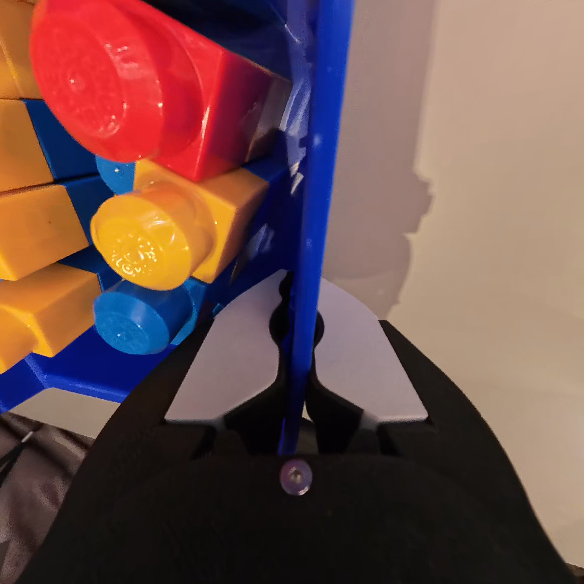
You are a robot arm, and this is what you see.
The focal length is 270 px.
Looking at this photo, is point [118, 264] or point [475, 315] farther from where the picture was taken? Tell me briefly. Point [475, 315] is further away.
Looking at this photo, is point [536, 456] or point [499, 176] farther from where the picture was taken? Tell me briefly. Point [536, 456] is further away.
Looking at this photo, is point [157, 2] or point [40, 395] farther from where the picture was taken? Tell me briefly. Point [40, 395] is further away.
